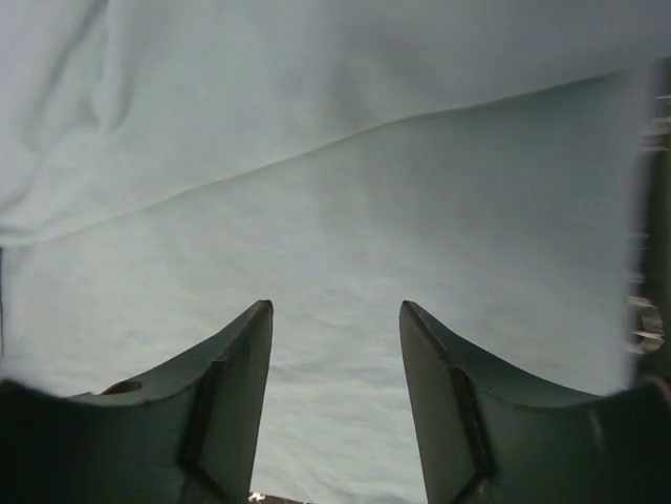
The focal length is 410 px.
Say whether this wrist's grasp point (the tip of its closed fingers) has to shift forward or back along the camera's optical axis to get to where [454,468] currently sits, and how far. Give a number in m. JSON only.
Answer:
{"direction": "back", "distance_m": 0.066}

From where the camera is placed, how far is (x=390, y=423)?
0.24 meters

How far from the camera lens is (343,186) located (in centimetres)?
17.9

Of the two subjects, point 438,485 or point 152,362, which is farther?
point 152,362

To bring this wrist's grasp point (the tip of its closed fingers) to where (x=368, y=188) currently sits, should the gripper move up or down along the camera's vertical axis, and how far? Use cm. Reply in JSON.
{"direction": "up", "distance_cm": 4.8}

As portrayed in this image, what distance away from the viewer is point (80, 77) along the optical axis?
20.4cm

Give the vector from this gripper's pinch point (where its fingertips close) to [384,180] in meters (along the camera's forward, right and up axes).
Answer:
(0.021, 0.020, 0.051)

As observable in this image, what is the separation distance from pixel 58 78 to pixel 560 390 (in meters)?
0.26

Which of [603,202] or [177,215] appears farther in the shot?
[177,215]

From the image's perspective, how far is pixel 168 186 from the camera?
216 mm

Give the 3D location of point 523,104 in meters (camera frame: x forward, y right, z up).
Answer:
(0.138, 0.062, 0.051)

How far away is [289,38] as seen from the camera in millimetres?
157

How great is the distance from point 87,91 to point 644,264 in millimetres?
261

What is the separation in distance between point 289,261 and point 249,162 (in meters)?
0.05

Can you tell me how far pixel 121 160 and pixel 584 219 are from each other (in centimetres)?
22.2

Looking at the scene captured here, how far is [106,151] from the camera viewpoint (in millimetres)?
221

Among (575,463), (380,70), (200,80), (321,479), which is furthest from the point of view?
(321,479)

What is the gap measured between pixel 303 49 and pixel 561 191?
0.360ft

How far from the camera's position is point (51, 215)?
10.43 inches

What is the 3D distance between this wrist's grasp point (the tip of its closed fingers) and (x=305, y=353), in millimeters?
99

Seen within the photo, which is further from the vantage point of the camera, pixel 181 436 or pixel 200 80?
pixel 200 80

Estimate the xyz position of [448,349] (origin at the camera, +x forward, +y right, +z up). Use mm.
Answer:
(98, 26, -22)

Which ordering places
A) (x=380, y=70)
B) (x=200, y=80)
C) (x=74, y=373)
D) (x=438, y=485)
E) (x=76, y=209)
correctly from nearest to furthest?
(x=438, y=485) → (x=380, y=70) → (x=200, y=80) → (x=76, y=209) → (x=74, y=373)

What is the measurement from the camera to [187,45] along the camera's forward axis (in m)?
0.17

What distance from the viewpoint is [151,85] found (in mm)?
190

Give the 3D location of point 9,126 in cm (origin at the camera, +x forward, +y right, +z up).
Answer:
(24.1, -19.6, 7.7)

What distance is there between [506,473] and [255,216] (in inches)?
6.57
